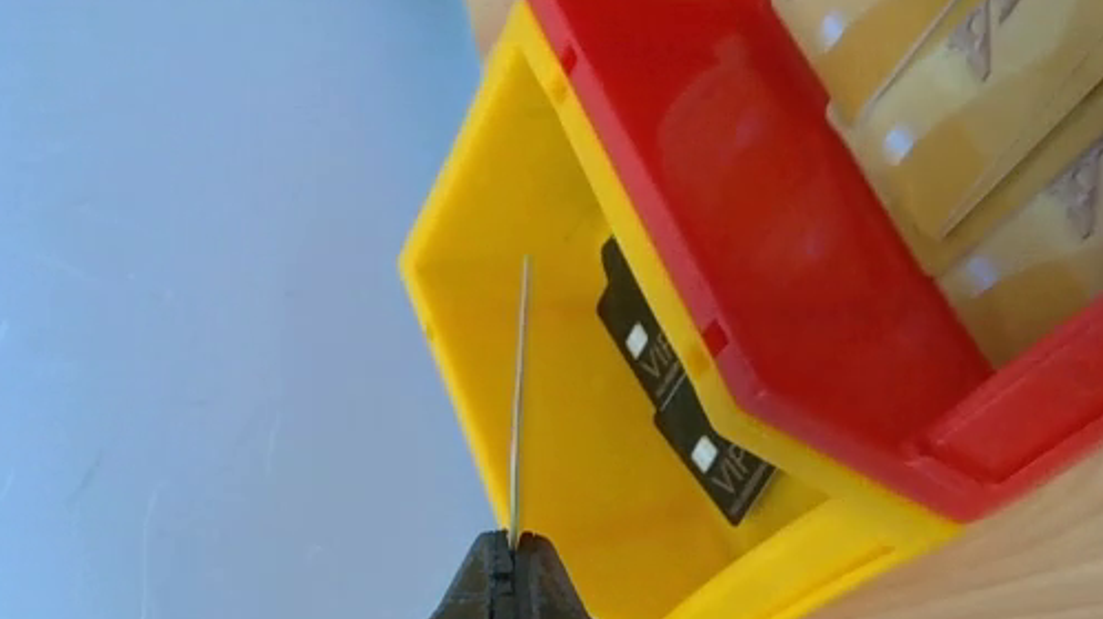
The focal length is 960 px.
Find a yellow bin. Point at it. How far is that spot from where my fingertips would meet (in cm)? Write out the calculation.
Where the fingertips would meet: pixel (514, 553), depth ≈ 14.9 cm
Yellow bin: pixel (653, 595), depth ≈ 31.5 cm
Forward = object depth - fingertip depth = 31.5 - 14.9 = 16.6 cm
Right of the fingertips ≈ 4.4 cm
Down from the fingertips ≈ 3.4 cm
Total distance = sqrt(forward^2 + right^2 + down^2) = sqrt(16.6^2 + 4.4^2 + 3.4^2) = 17.5 cm
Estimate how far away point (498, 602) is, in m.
0.113
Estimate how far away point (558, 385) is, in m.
0.343
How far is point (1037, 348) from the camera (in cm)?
19.0
